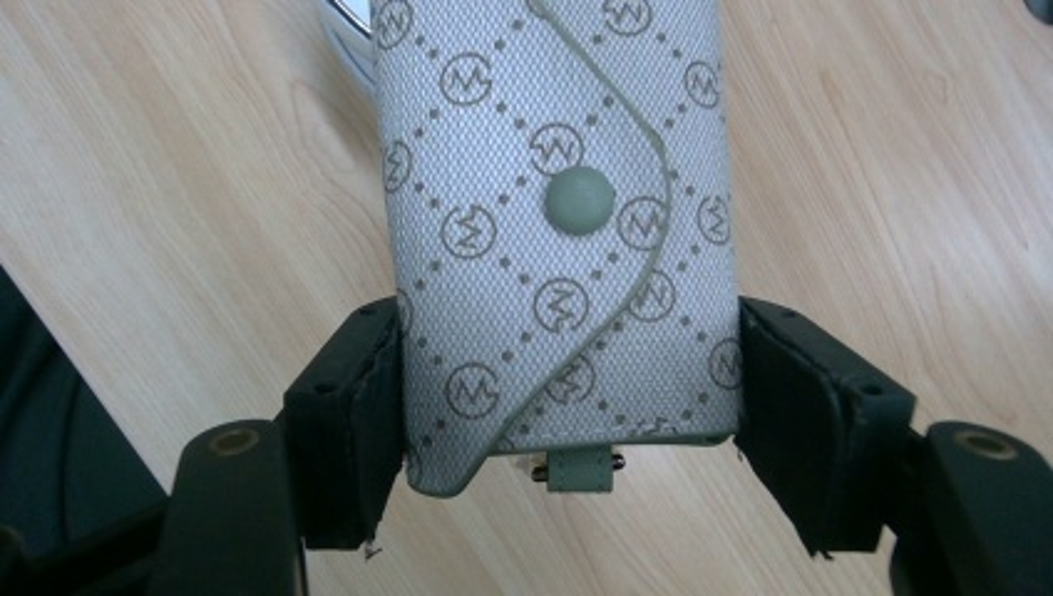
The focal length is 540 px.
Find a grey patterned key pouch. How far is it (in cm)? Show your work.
Position in the image: (550, 98)
Edges: (395, 249), (727, 228)
Size in pixels = √((727 − 395)² + (249 − 228)²) = 333 px
True size ≈ 5.3 cm
Distance from the camera = focal length × true size / size in pixels = 540 × 5.3 / 333 = 8.6 cm
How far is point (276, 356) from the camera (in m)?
0.222
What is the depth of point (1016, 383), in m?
0.290
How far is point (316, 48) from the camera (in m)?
0.227
